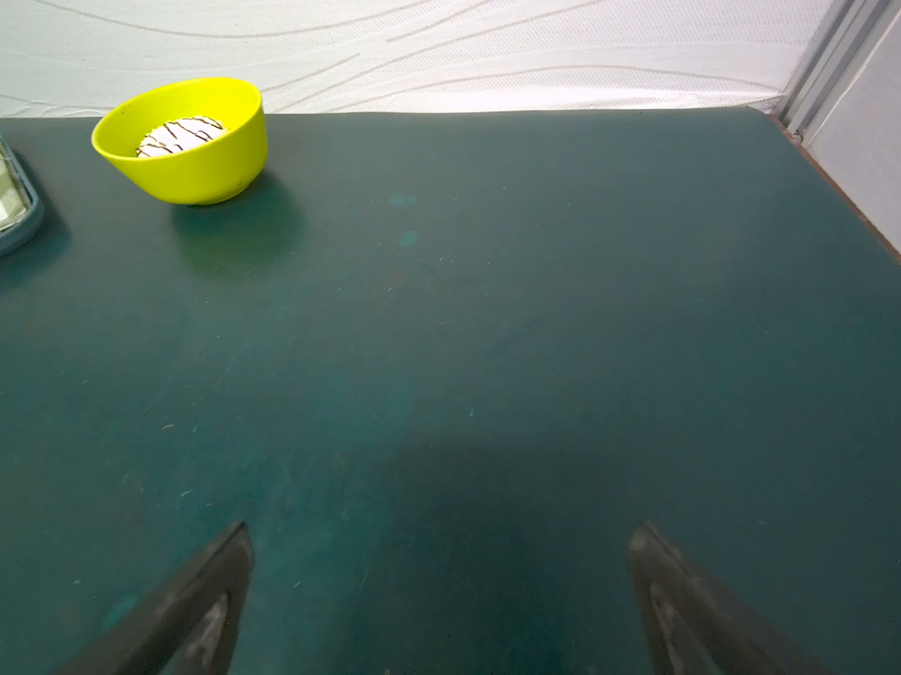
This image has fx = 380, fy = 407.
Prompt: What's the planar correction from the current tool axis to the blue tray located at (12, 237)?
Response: left by 12.0 inches and up by 0.9 inches

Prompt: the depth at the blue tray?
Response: 10.7 inches

